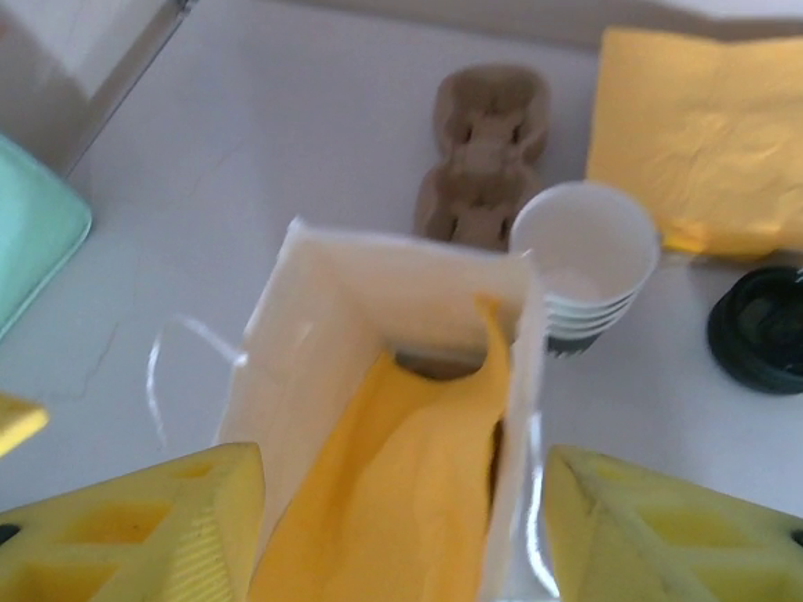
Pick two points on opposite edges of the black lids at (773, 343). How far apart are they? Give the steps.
Real span: about 9.5 cm
Endpoints: (773, 266), (773, 393)
Span in pixels = 393 - 266 = 127 px
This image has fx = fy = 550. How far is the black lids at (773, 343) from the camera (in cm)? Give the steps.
Distance from the camera = focal length * real span / span in pixels = 550 * 9.5 / 127 = 41.1 cm
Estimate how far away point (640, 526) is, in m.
0.065
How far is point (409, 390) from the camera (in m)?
0.412
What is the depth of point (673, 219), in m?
0.447
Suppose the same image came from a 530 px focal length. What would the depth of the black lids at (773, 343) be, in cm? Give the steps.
Distance from the camera = focal length * real span / span in pixels = 530 * 9.5 / 127 = 39.6 cm
